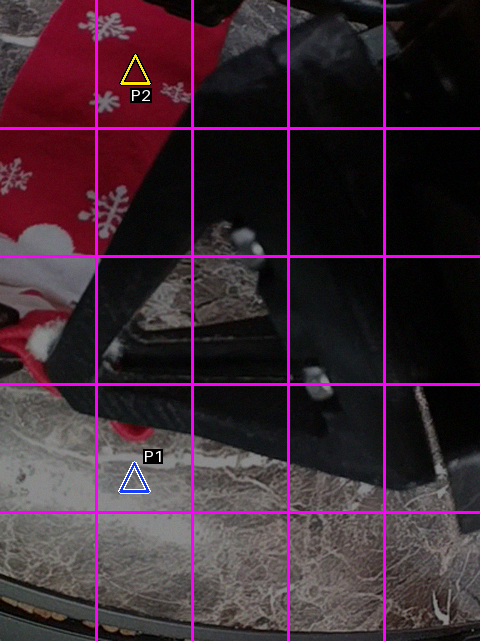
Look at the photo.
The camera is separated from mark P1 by 6.0 inches.
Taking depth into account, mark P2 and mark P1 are 6.7 inches apart.
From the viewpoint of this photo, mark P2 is 6.1 inches away.
